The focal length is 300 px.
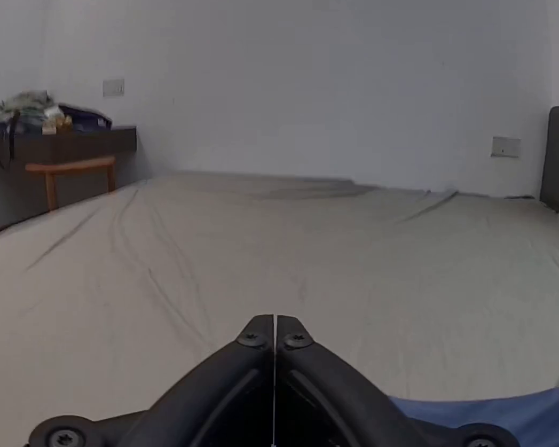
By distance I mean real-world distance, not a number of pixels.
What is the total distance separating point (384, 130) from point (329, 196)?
515 millimetres

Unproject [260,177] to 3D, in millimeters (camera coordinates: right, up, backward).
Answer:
(-89, 215, -1396)

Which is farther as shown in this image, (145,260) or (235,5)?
(235,5)

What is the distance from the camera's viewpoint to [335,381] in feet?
0.24

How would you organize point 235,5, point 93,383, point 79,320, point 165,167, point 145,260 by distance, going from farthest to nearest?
point 165,167, point 235,5, point 145,260, point 79,320, point 93,383

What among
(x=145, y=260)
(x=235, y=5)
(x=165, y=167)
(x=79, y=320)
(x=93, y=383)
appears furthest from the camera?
(x=165, y=167)

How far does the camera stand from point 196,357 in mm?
366

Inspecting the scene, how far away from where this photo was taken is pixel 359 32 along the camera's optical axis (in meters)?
1.19

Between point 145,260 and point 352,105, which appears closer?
point 145,260

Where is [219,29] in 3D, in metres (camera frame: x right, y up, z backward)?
(-0.314, 0.985, -1.322)

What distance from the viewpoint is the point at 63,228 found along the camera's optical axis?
703 mm

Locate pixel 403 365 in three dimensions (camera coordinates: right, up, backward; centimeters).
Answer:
(16.1, -19.0, -35.5)

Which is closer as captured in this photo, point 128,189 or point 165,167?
point 128,189

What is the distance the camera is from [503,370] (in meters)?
0.31

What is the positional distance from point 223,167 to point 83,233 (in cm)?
97.6

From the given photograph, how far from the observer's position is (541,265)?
21.63 inches

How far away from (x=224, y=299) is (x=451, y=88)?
135.7 centimetres

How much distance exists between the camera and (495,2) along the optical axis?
0.96 metres

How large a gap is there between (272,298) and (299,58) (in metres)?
1.21

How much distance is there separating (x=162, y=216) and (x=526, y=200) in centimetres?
146.3

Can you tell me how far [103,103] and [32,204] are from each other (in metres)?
0.87

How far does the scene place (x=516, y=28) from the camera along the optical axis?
97.8 centimetres

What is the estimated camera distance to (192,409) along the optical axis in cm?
6.1
